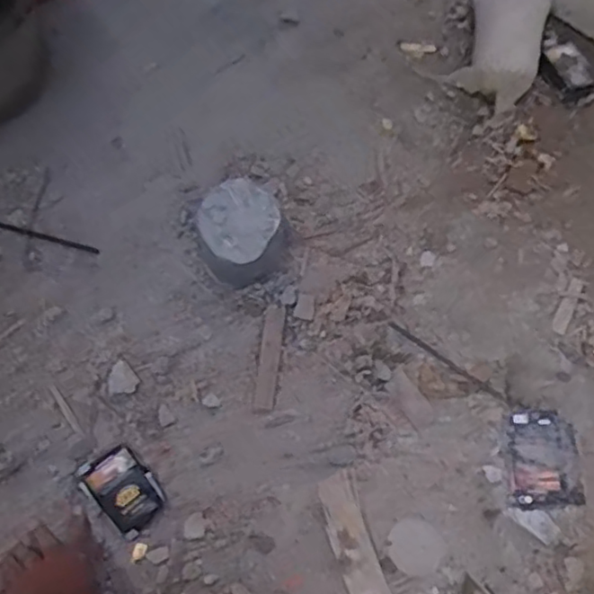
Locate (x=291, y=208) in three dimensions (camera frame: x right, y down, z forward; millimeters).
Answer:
(-8, -132, 976)

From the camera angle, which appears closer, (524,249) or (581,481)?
(581,481)

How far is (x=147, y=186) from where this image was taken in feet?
3.307

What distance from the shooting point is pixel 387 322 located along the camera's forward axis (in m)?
0.909

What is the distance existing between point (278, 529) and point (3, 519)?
1.126 ft

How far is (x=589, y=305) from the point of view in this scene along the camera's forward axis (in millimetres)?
920

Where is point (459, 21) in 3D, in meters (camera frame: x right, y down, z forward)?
(0.284, -0.482, 1.133)

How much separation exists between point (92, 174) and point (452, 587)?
30.54 inches

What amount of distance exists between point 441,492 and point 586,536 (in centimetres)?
18.4

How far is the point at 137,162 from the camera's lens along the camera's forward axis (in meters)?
1.021

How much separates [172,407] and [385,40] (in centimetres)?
70.5

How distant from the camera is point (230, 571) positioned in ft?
2.592

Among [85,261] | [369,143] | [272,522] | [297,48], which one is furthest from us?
[297,48]

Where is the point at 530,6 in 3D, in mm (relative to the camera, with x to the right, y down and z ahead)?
(394, -490, 1095)

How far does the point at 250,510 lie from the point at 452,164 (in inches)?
23.52

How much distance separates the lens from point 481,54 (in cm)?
105.8

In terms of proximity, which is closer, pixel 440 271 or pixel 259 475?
pixel 259 475

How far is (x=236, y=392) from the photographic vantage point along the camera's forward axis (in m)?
0.871

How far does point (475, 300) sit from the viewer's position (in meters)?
0.928

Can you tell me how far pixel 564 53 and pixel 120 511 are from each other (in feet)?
3.200

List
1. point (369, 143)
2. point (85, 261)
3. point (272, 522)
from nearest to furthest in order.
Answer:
1. point (272, 522)
2. point (85, 261)
3. point (369, 143)

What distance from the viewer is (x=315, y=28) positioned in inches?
47.84
